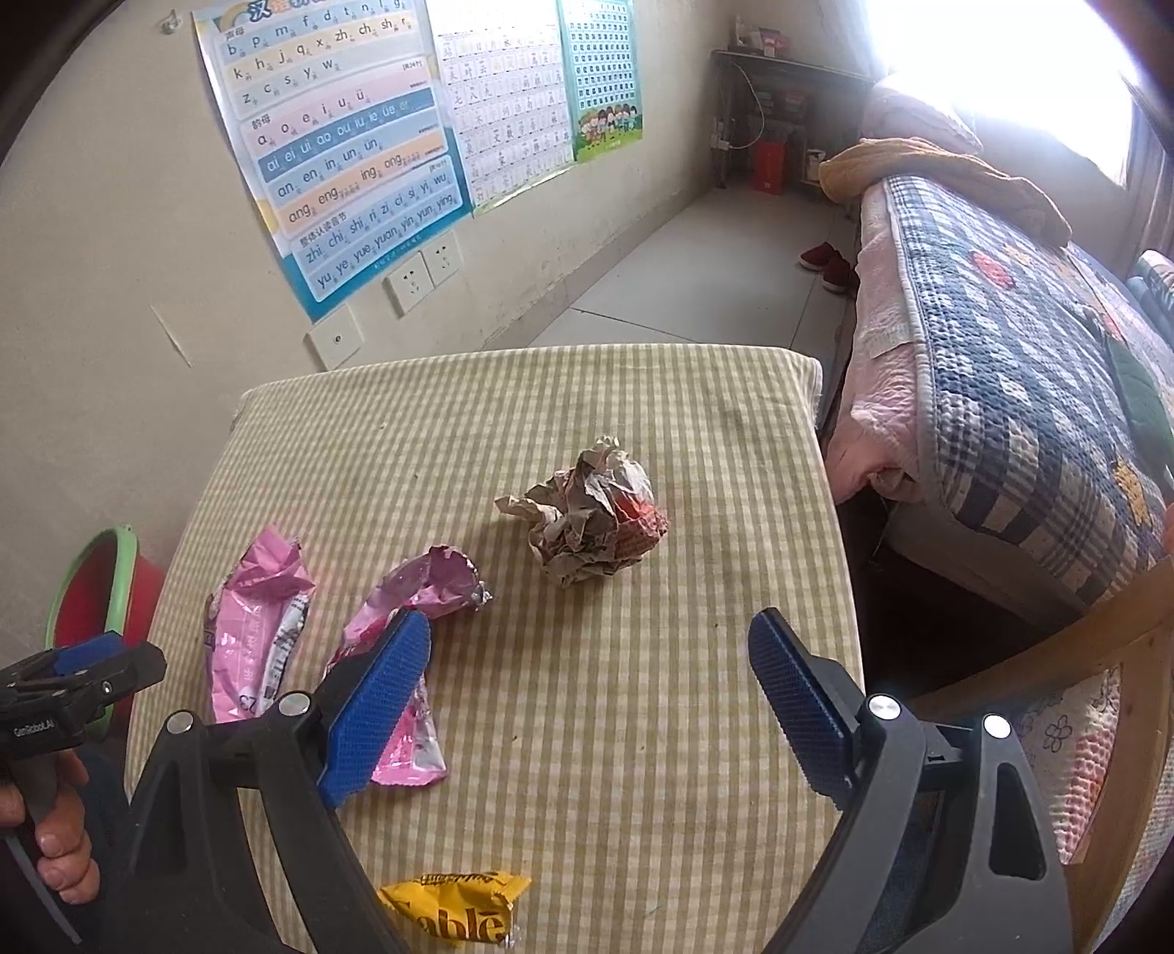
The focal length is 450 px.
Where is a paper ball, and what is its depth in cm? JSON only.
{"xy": [599, 522], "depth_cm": 21.0}
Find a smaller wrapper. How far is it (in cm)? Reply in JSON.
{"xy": [419, 595], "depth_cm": 21.0}
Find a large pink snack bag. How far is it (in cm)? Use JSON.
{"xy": [254, 624], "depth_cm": 20.4}
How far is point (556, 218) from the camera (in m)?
0.97
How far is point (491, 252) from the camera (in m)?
0.85
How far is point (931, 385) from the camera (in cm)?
25.0
